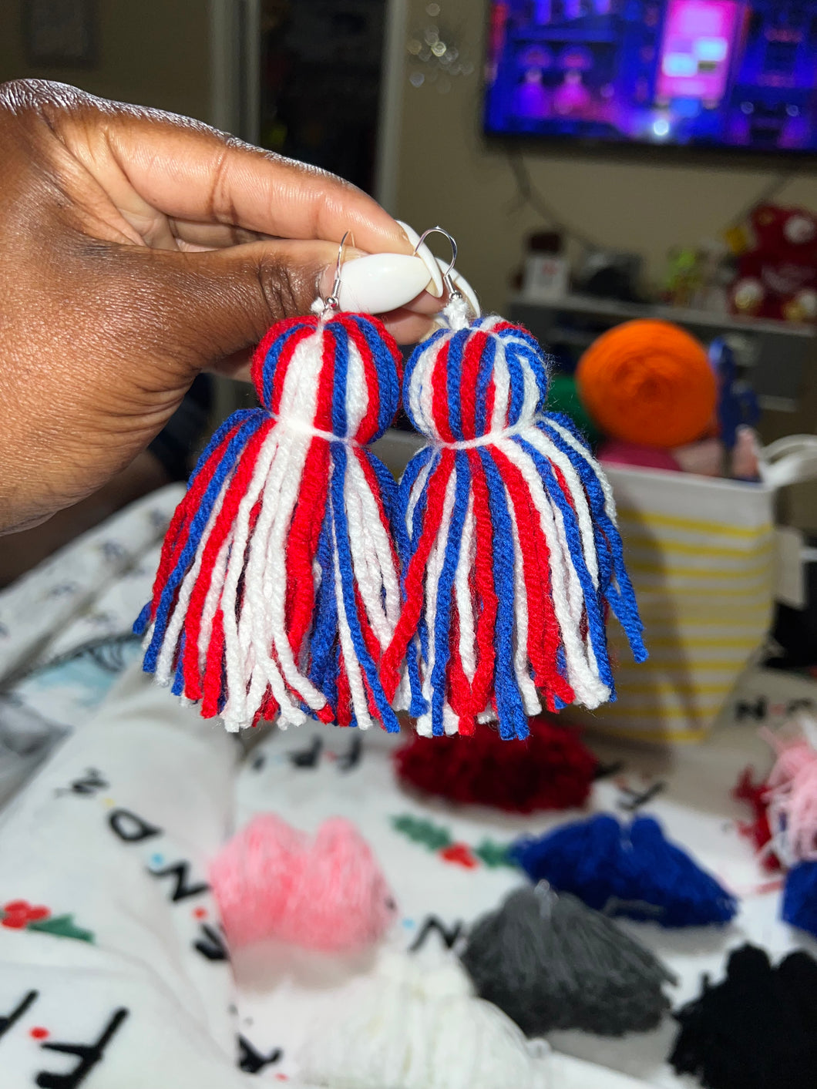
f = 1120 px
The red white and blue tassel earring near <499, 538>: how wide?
Around 5.4cm.

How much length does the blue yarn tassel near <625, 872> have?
Around 9.0cm.

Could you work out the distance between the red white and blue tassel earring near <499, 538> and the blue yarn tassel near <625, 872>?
Around 21.9cm.

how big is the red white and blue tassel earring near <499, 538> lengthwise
Around 12.8cm.

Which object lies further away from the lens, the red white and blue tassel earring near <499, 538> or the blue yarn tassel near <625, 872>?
The blue yarn tassel.

